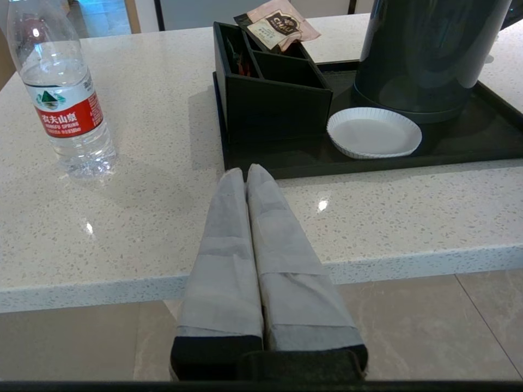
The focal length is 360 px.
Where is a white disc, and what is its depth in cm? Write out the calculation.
Position in the image: (375, 132)
Endpoints: (327, 133), (421, 133)
Apparent size = 421 - 327 = 94 px
True size ≈ 10.4 cm
Distance from the camera = focal length · true size / apparent size = 360 · 10.4 / 94 = 39.8 cm
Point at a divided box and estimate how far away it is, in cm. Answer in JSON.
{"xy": [272, 92], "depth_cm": 38.5}
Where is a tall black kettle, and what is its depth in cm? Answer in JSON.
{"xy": [430, 51], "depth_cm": 39.0}
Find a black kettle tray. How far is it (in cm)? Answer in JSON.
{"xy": [500, 142], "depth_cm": 40.9}
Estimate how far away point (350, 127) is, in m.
0.44
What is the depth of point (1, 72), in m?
2.50
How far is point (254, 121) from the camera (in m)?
0.41
